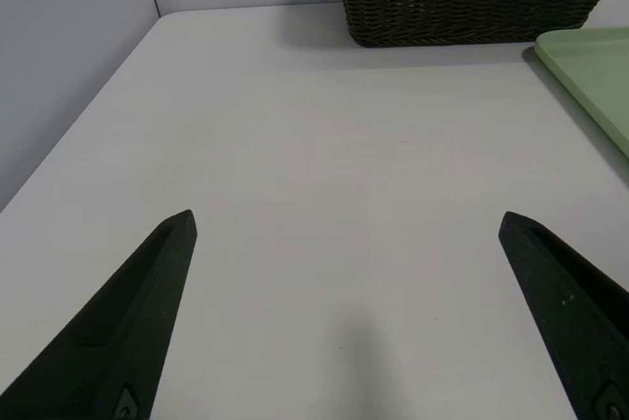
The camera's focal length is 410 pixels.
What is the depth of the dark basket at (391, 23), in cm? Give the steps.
Physical size ≈ 23.4 cm
Edges: (348, 23), (583, 23)
Apparent size = 583 - 348 = 235 px
Depth = focal length × physical size / apparent size = 410 × 23.4 / 235 = 40.8 cm
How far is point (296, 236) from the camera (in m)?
0.250
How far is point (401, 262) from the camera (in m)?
0.230
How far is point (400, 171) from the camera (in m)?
0.286
